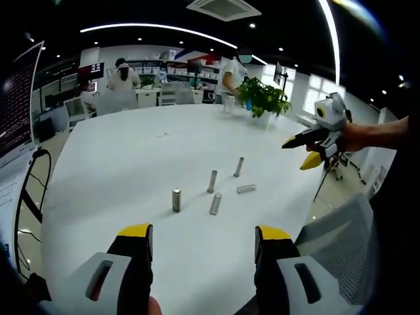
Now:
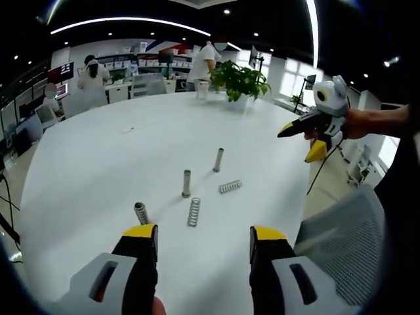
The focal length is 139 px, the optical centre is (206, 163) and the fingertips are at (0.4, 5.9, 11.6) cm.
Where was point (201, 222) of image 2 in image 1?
[221, 215]
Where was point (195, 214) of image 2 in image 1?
[216, 207]
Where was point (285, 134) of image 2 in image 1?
[289, 145]
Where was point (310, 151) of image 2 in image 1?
[305, 161]
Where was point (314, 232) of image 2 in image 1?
[315, 235]
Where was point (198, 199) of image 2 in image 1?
[220, 194]
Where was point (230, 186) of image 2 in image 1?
[246, 189]
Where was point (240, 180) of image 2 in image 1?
[255, 184]
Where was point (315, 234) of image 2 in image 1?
[314, 236]
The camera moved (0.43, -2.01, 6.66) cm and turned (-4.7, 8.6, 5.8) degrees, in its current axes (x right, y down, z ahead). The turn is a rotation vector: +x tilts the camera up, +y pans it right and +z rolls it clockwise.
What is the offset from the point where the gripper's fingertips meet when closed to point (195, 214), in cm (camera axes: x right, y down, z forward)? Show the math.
In image 1: (216, 207)
Lens distortion: too large to triangulate
Estimated depth ≈ 22.3 cm
Right of the camera ≈ -1.8 cm
Down from the camera ≈ 8.5 cm
From the fingertips = (right, down, depth) - fingertips = (-1.8, 8.5, 22.3) - (0.4, 5.9, 11.6) = (-2.2, 2.6, 10.7) cm
Would closing now pinch that exact spot? no
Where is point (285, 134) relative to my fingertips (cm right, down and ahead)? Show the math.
In image 1: (289, 145)
Lens distortion: too large to triangulate
Estimated depth ≈ 27.2 cm
Right of the camera ≈ 18.0 cm
Down from the camera ≈ -6.7 cm
From the fingertips = (right, down, depth) - fingertips = (18.0, -6.7, 27.2) - (0.4, 5.9, 11.6) = (17.6, -12.6, 15.6) cm
Would closing now pinch that exact spot? no
